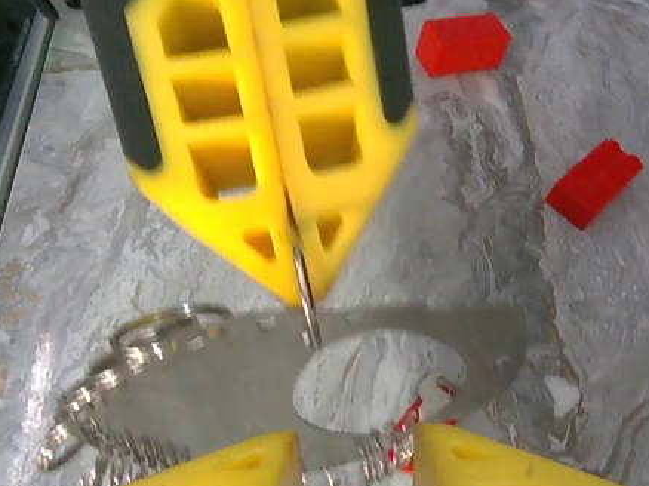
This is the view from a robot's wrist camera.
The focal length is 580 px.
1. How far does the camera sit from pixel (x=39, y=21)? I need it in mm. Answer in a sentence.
The camera sees pixel (x=39, y=21) at a depth of 407 millimetres.
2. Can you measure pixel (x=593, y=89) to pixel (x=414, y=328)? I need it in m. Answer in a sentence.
Pixel (x=414, y=328) lies at a distance from pixel (x=593, y=89) of about 0.263 metres.
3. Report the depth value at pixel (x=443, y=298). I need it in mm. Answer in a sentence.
The distance from the camera to pixel (x=443, y=298) is 321 millimetres.
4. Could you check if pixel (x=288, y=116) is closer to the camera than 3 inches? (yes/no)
no
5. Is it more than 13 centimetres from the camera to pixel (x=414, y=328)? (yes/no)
yes
